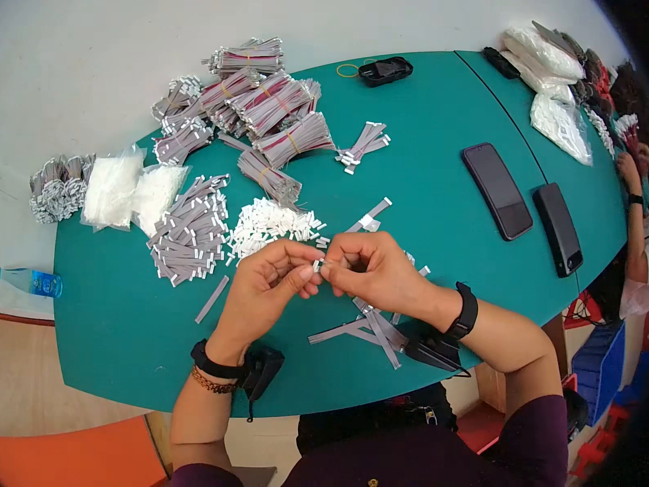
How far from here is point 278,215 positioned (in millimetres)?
346

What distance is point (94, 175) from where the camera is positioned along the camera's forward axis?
1.095 feet

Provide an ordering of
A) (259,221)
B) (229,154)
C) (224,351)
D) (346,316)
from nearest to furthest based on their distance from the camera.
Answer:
(224,351) → (346,316) → (259,221) → (229,154)

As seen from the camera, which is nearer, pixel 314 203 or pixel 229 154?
pixel 314 203

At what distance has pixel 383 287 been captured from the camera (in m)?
0.224

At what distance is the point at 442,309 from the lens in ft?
0.744

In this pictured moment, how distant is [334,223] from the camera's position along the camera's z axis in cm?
34.7

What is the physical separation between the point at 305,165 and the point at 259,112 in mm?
106

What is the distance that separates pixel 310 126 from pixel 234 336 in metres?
0.262

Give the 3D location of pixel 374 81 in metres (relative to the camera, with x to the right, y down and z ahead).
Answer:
(0.105, -0.303, 0.393)

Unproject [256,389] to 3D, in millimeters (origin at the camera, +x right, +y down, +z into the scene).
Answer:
(-79, 184, 265)

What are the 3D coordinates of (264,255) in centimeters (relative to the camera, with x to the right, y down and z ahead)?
(-5.9, 1.2, 23.8)

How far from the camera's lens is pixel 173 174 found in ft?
1.202

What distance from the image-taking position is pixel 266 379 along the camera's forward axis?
0.266 m

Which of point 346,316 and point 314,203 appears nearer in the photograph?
point 346,316

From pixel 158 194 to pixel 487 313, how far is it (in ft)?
1.674

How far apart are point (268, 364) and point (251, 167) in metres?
0.272

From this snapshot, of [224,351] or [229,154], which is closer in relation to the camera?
[224,351]

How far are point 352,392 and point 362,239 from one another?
0.218 metres

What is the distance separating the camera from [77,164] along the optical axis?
0.368 m

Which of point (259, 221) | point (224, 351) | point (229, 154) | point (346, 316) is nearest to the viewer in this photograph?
point (224, 351)

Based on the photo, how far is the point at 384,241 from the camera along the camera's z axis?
0.235 metres

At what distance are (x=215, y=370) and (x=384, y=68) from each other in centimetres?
56.1
